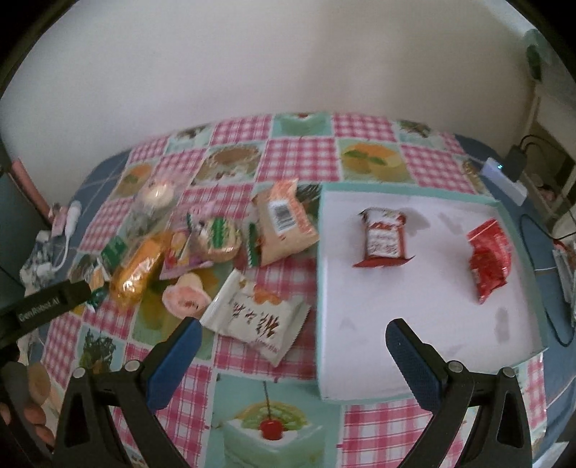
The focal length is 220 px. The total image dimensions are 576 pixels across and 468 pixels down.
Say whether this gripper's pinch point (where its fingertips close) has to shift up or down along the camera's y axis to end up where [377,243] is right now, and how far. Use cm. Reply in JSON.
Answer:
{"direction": "up", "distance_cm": 4.7}

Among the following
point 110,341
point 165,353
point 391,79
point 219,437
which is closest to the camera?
point 165,353

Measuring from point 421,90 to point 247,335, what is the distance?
0.558 meters

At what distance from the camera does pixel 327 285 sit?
0.701 feet

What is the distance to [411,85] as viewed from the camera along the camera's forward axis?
323mm

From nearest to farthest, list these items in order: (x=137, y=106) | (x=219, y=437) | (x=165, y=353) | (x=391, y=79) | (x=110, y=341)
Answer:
(x=165, y=353) < (x=219, y=437) < (x=110, y=341) < (x=391, y=79) < (x=137, y=106)

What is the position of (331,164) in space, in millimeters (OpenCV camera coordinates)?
(61, -138, 321)

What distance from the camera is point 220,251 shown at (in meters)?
0.208

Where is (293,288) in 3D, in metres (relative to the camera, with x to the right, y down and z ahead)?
(0.002, 0.034, 0.219)

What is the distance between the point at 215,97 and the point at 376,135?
0.366m

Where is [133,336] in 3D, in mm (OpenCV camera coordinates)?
(-187, 97, 199)

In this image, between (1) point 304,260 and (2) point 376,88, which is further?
(2) point 376,88

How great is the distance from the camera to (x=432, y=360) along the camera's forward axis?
0.064 m

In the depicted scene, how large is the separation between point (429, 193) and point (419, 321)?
0.170m

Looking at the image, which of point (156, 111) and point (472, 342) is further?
point (156, 111)

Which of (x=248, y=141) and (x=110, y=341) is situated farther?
(x=248, y=141)

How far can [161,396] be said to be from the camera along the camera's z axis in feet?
0.195

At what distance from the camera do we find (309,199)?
0.929ft

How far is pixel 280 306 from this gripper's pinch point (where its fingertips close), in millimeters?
61

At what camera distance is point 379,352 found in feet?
0.567

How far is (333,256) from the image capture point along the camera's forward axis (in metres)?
0.231

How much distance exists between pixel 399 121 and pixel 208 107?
0.435 metres

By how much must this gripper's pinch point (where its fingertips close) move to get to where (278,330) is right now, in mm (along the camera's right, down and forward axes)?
(-12, 27, 48)

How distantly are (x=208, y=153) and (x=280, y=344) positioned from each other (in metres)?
0.368

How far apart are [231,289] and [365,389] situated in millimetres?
157

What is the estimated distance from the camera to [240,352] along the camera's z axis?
18.8cm

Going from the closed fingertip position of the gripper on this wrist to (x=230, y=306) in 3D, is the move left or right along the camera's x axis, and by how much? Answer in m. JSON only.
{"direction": "left", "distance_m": 0.058}
